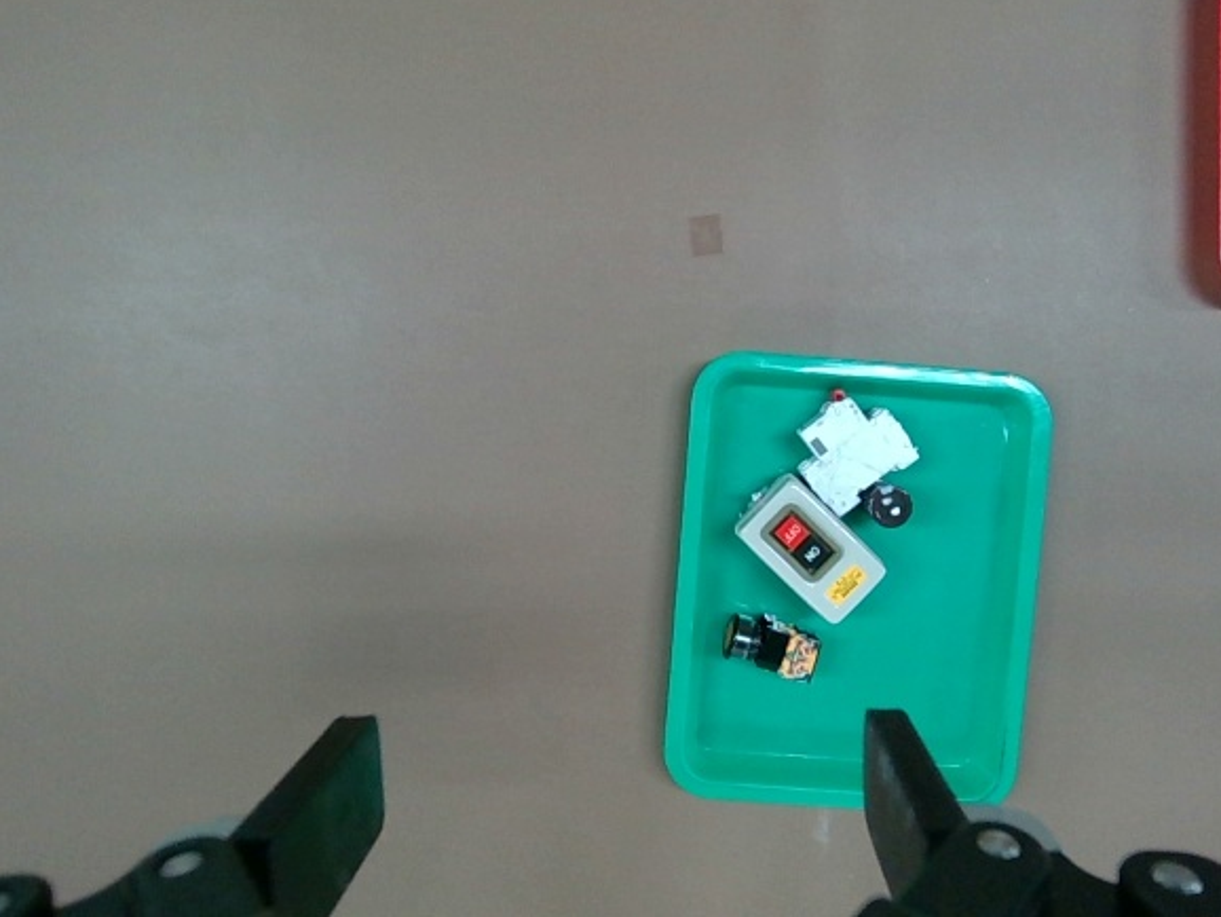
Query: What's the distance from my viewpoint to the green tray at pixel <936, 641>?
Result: about 62.4 centimeters
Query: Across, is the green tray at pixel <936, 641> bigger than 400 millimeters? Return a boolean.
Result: false
